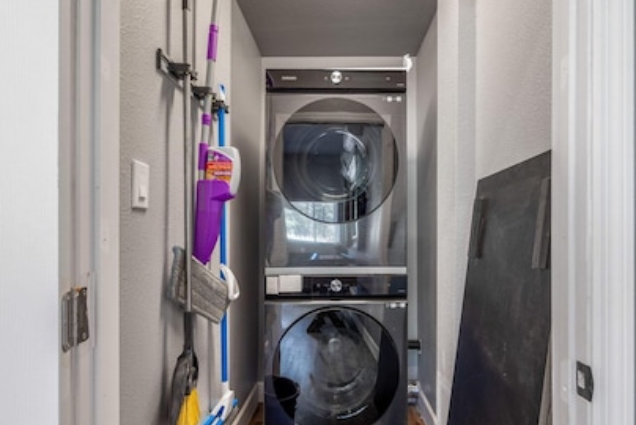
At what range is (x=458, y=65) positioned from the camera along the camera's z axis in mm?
1658

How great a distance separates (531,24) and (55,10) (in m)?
1.16

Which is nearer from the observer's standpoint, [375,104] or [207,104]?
[207,104]

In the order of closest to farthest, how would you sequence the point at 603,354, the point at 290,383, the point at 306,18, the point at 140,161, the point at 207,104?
the point at 603,354 < the point at 140,161 < the point at 207,104 < the point at 290,383 < the point at 306,18

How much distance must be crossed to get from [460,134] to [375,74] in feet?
2.30

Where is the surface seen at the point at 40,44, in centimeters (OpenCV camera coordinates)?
(-43, -25, 67)

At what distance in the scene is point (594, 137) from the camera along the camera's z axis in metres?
0.63

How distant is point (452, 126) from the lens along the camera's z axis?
1693 mm

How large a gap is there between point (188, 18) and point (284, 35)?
1.51 meters

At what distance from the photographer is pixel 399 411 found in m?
1.86

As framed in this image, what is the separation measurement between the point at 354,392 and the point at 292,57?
226cm

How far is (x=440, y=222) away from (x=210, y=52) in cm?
113

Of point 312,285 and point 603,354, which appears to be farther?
point 312,285

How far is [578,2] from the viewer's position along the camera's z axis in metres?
0.67

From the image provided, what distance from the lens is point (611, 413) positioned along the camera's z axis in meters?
0.56

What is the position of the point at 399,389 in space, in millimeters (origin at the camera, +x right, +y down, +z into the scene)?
(413, 894, 1875)

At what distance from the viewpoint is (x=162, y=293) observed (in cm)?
114

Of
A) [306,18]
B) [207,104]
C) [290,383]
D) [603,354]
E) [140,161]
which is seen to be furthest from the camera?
[306,18]

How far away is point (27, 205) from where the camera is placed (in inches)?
25.6

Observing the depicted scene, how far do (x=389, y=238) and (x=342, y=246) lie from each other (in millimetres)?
250

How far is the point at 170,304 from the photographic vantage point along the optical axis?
119cm

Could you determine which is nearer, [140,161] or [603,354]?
[603,354]

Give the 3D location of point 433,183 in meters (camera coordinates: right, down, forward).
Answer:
(0.70, -0.16, 2.34)
